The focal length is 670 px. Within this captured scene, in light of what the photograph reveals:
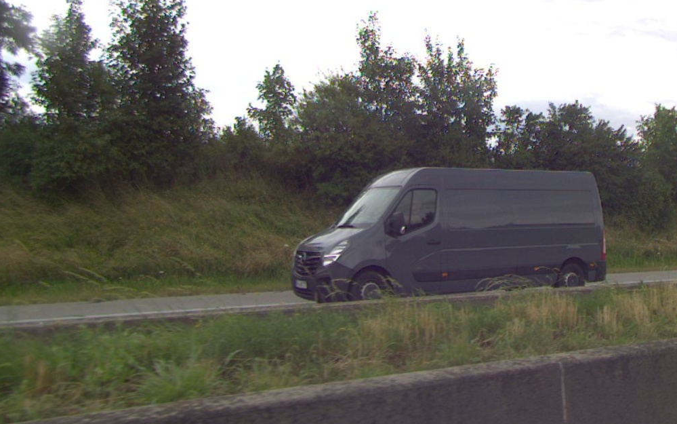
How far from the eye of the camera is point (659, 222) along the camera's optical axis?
44.3ft

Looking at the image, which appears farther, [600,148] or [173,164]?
[600,148]

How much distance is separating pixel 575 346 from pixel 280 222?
60.6ft

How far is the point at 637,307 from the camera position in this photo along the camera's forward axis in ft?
12.8

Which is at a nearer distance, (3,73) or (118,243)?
(118,243)

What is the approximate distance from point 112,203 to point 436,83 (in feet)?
43.3

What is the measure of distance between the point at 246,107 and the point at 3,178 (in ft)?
26.3

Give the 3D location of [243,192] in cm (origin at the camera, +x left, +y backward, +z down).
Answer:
(304, -2254, -62)

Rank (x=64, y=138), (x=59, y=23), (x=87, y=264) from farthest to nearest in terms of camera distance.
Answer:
(x=59, y=23) → (x=64, y=138) → (x=87, y=264)

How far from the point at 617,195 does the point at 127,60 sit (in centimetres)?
1593

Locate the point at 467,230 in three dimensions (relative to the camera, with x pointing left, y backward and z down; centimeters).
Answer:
(-230, -1166, 31)

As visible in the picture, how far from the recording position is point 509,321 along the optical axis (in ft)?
11.8

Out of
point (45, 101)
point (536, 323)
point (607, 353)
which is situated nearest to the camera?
point (607, 353)

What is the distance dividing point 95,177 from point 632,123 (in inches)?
933

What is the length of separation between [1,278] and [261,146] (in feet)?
30.9

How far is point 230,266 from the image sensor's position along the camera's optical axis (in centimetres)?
1880

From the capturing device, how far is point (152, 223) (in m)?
19.5

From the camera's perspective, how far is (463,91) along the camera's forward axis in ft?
91.3

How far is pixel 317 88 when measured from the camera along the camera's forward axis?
77.3ft

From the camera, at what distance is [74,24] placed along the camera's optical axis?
25463 millimetres

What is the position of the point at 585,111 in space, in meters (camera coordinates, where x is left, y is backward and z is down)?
(-11.41, -29.65, -4.46)

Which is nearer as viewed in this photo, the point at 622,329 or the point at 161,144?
the point at 622,329

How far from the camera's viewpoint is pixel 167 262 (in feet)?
60.0
